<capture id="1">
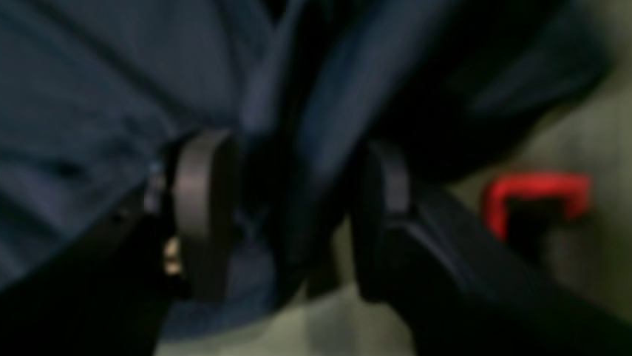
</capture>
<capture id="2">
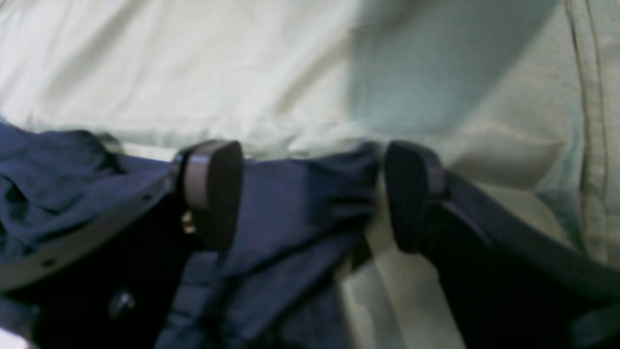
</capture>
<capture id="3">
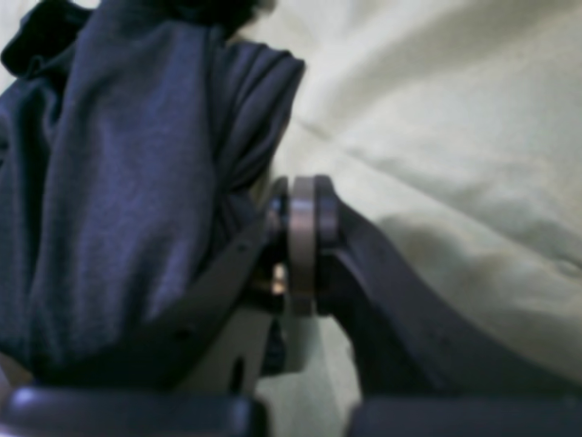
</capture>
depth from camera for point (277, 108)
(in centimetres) Point (277, 108) sits about 17.2 cm away.
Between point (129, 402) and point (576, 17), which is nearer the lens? Point (129, 402) is nearer the lens.
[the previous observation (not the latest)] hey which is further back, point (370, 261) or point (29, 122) Point (29, 122), it's more distant.
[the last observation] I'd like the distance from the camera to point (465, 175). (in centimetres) 13.1 cm or so.
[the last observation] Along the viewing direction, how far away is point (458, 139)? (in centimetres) It's roughly 13.4 cm from the lens.
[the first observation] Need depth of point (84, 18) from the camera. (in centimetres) 13.3 cm from the camera.
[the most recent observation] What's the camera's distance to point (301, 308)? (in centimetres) I'd estimate 9.6 cm.
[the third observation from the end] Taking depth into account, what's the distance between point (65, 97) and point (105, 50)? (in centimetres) About 2.2 cm.
